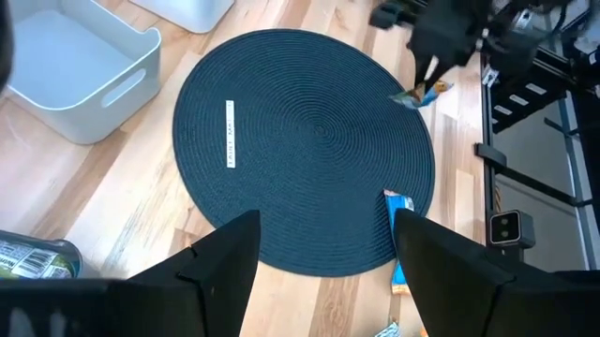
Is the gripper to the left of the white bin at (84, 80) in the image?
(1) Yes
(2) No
(2)
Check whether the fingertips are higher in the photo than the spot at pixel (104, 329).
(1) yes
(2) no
(1)
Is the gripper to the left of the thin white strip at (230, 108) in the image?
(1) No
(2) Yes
(1)
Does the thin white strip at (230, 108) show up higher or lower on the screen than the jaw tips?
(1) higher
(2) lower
(1)
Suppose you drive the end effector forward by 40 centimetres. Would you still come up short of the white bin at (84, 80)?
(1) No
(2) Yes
(1)
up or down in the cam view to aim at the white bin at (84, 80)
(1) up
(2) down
(1)
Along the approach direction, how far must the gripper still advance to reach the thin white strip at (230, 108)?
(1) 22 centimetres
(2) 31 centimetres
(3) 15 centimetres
(2)
